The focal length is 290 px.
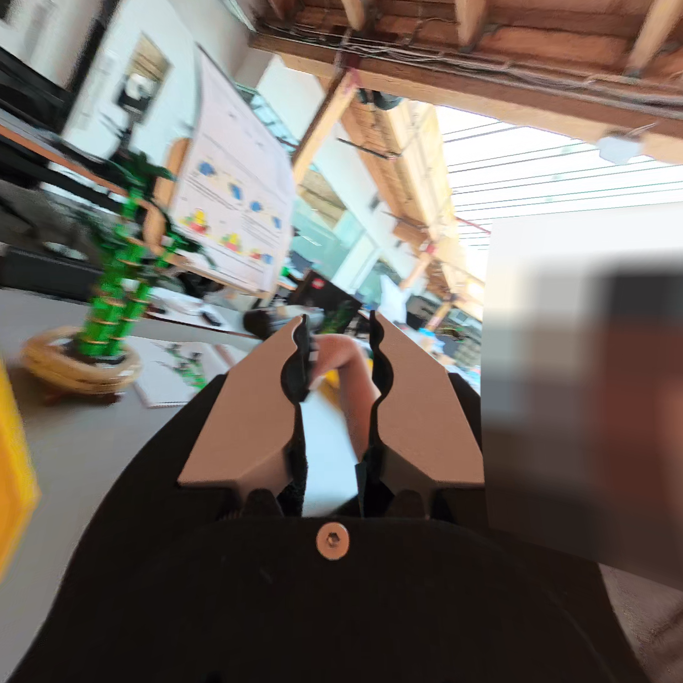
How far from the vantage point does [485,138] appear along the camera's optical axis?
4.956 metres

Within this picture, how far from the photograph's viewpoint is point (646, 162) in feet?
13.448

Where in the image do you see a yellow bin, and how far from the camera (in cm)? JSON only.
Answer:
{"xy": [15, 462], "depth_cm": 15.1}

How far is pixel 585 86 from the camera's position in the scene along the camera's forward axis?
2.006 m

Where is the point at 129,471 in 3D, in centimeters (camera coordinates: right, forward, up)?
(-4.9, 6.6, -3.0)

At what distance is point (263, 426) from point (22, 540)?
269mm

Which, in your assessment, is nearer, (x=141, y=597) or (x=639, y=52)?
(x=141, y=597)

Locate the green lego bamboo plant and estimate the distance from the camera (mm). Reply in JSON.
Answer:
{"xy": [111, 292], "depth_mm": 291}

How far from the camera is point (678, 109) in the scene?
1811 millimetres

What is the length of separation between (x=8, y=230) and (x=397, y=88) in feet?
11.321

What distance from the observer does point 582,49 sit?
6.862 ft

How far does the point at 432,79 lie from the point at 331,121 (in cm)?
112.7

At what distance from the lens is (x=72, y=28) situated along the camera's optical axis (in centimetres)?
281.8

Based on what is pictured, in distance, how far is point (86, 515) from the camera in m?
0.237

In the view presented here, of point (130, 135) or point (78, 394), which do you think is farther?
point (130, 135)

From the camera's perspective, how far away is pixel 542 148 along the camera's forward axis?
15.879ft

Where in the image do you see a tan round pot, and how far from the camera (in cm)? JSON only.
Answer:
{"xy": [79, 364], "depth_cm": 29.7}

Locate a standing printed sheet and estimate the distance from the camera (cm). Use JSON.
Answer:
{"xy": [236, 207], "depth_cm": 63.7}

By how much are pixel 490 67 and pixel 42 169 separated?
3073 millimetres

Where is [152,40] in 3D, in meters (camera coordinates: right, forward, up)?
(-2.067, 3.127, 3.282)

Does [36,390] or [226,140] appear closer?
[36,390]
